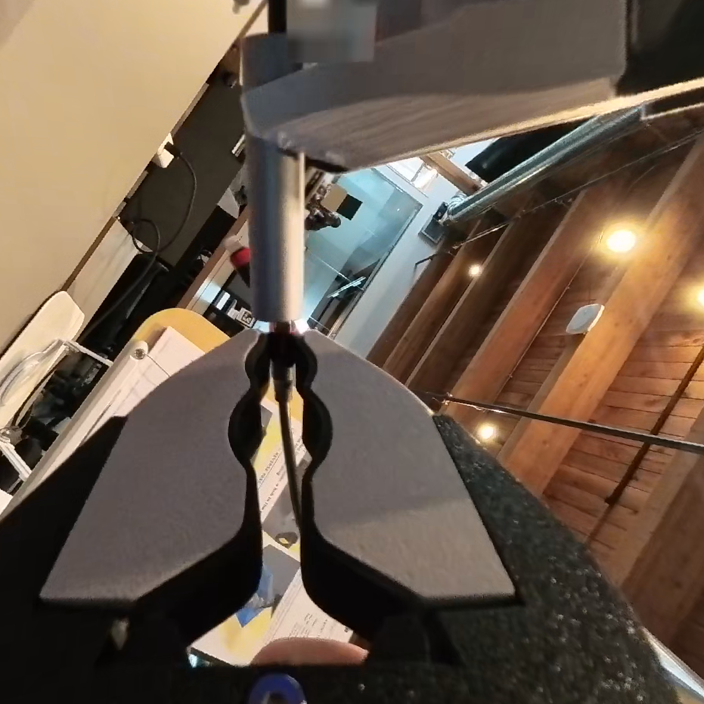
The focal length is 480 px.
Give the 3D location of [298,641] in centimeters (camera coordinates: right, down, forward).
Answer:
(-1.3, 6.6, 10.6)

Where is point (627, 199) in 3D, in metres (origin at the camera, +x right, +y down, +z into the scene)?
(2.497, -1.395, 4.940)

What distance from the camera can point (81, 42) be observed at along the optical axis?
29.7cm

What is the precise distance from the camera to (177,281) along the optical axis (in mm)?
1809

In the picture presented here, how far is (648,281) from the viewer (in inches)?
153.74

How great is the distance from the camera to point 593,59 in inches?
2.88

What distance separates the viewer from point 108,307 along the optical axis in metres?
1.94

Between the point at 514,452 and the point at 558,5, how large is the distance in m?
3.79

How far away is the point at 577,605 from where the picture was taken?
6.6 centimetres

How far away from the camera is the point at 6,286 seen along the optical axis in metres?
0.39

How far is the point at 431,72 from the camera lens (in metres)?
0.07

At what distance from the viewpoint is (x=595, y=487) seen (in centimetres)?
334.3

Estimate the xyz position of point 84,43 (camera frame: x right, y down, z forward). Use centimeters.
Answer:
(-17.8, -20.0, 30.0)
